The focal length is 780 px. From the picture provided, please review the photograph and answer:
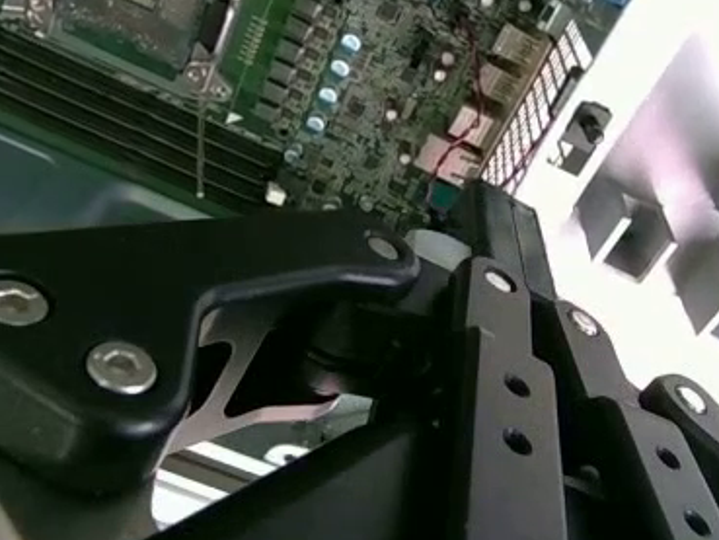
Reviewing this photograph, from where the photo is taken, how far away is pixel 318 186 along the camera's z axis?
377mm

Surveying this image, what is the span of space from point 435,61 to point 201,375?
10.54 inches

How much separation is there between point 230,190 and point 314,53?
79 millimetres

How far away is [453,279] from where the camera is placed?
120mm

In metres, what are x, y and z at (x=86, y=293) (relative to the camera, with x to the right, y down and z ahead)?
(-0.028, 0.002, 0.083)

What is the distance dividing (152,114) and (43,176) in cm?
5.7

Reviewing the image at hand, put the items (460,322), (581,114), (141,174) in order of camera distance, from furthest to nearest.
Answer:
(141,174) > (581,114) > (460,322)

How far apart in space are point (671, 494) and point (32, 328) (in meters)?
0.069

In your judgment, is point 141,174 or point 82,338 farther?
point 141,174

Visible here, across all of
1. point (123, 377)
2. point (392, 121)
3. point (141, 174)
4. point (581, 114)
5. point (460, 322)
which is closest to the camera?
point (123, 377)

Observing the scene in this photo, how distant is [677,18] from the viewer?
17.7 cm

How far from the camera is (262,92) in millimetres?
350

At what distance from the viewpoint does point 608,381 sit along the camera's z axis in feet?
0.359

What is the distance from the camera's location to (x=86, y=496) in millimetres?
74

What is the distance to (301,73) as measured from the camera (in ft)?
1.146

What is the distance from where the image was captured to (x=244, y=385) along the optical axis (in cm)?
10.7

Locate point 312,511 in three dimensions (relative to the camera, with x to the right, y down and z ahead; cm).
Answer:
(-0.4, 2.2, 7.2)

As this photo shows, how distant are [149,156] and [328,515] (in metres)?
0.331

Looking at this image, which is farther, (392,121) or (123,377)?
(392,121)

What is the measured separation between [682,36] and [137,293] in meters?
0.149

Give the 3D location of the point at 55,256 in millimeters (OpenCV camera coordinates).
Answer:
(-32, -1, 86)

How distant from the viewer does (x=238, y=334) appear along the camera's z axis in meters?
0.096

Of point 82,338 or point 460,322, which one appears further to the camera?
point 460,322
